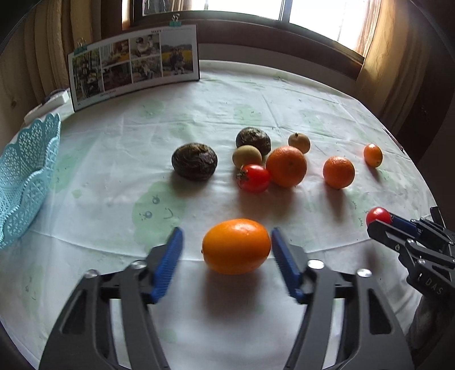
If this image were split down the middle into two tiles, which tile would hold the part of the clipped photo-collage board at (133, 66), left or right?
left
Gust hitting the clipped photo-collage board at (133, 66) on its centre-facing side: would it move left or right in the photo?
left
